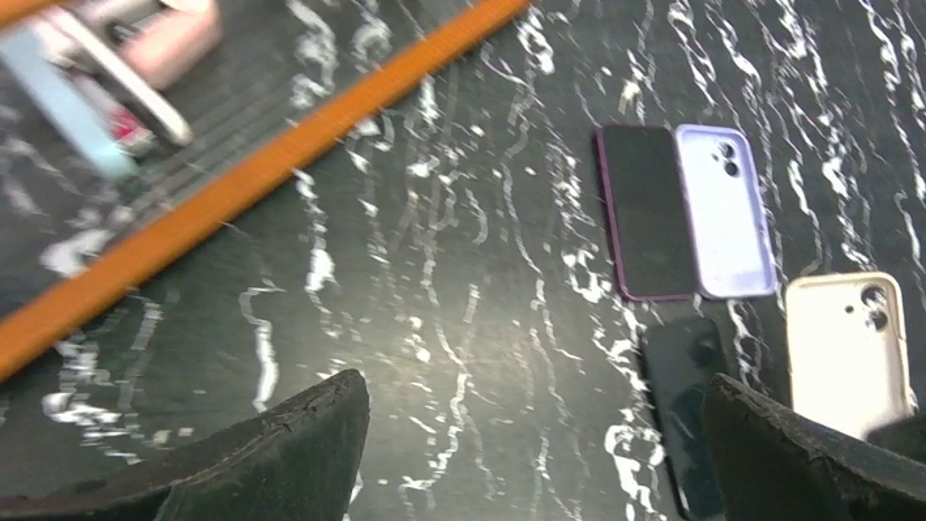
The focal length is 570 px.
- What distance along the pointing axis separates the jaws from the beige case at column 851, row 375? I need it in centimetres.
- 14.8 cm
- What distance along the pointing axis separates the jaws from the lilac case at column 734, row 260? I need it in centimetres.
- 26.0 cm
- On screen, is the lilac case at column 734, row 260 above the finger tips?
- Yes
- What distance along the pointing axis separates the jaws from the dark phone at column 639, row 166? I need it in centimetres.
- 30.5 cm
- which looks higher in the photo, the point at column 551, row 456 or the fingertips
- The fingertips
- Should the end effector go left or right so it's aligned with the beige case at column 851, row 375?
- Right
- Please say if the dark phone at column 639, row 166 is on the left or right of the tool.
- Right
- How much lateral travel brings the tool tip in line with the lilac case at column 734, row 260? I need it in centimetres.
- Right by 16.4 cm
